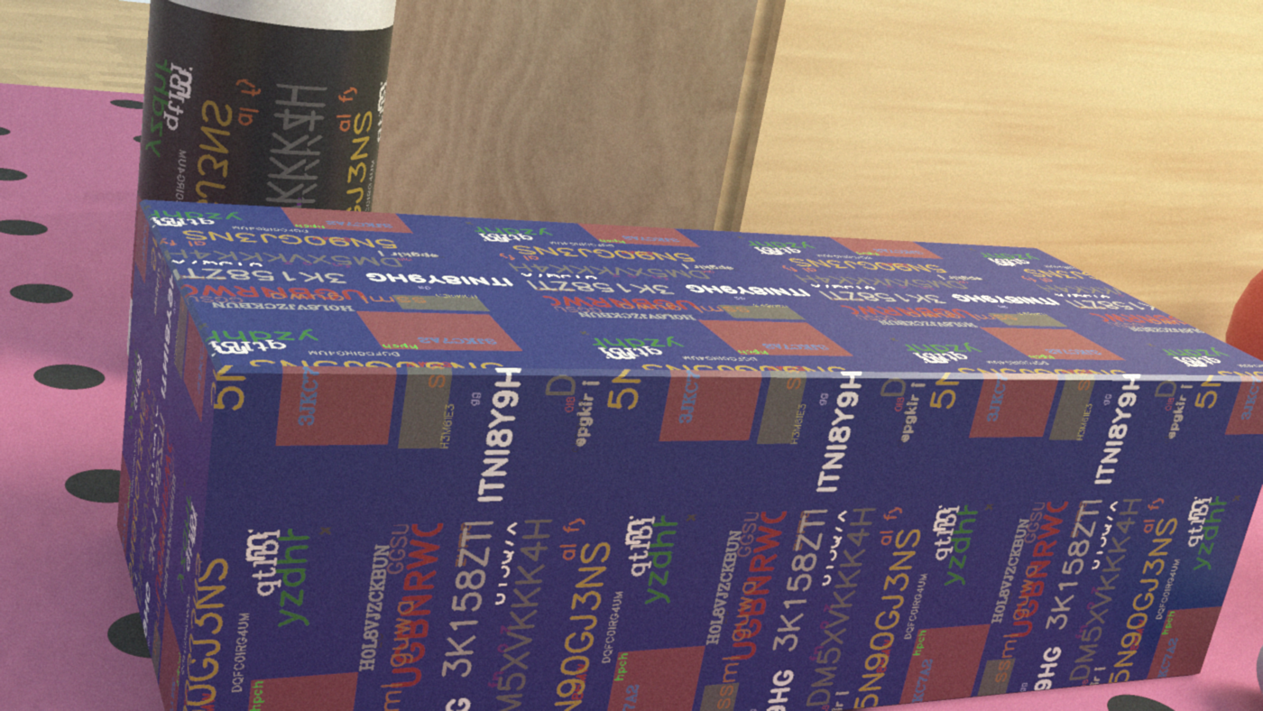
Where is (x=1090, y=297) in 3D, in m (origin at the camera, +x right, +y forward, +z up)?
(0.099, 0.335, 0.013)

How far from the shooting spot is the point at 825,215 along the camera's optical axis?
0.396m

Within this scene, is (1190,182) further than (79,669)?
Yes

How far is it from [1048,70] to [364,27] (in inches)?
7.27

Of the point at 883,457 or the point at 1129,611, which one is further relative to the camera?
the point at 1129,611

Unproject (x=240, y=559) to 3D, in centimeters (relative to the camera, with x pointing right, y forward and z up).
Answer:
(-5.7, 22.6, -3.0)

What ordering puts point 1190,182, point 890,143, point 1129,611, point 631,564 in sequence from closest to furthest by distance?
point 631,564 < point 1129,611 < point 890,143 < point 1190,182

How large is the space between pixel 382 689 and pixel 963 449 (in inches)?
4.27

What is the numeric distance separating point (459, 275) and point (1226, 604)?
20.3 centimetres

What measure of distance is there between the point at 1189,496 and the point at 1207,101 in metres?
0.200

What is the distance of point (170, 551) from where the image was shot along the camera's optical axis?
0.247 meters

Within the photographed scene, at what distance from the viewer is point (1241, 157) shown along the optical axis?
48.3 centimetres

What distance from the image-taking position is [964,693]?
11.74 inches

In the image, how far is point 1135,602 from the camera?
1.011 feet

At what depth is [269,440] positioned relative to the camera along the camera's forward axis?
0.221 m

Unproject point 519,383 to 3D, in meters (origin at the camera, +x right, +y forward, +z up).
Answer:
(-0.017, 0.234, -0.004)

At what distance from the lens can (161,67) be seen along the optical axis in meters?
0.359

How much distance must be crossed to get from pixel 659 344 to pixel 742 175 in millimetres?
133

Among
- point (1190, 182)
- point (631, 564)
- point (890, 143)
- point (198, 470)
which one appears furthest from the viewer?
point (1190, 182)

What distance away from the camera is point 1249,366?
305 millimetres

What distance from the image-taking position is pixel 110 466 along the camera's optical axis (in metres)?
0.331
